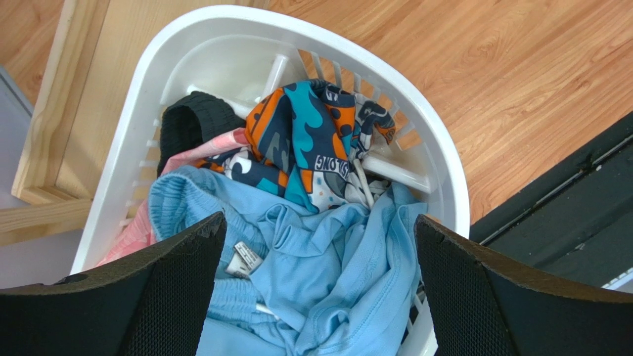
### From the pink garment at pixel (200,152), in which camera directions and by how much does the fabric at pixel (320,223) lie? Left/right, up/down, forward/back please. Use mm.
right: 118 mm, then down: 71 mm, then forward: 9 mm

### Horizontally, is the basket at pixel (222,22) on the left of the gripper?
yes

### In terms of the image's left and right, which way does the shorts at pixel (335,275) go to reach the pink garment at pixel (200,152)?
left

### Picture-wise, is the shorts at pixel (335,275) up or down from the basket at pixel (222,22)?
down

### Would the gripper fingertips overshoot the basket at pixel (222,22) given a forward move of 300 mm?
yes

